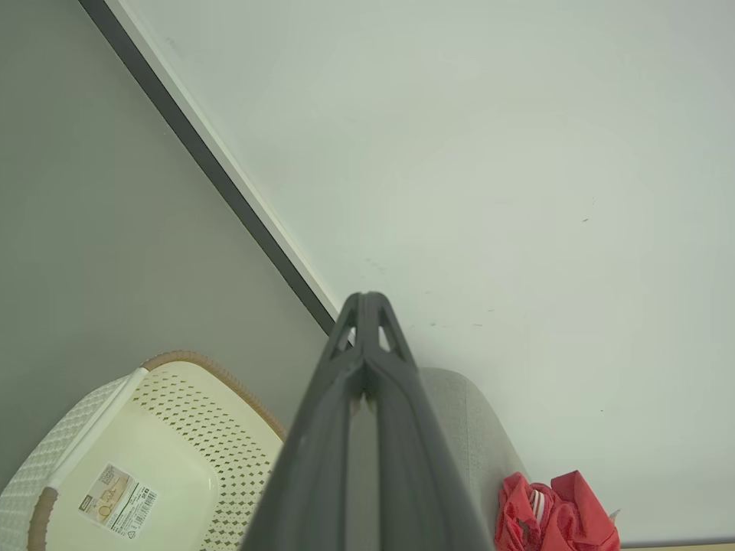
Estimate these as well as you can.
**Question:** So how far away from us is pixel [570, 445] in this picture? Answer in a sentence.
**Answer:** In camera coordinates, pixel [570, 445] has a depth of 98.2 cm.

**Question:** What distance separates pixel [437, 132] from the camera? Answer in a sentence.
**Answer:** The camera sees pixel [437, 132] at a depth of 58.2 cm.

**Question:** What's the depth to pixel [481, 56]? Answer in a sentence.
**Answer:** By my estimate, pixel [481, 56] is 51.8 cm from the camera.

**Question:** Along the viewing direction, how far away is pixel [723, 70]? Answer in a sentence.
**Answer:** From the lens, pixel [723, 70] is about 47.3 cm away.

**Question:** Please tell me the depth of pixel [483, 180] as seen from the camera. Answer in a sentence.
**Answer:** The camera is separated from pixel [483, 180] by 61.4 cm.

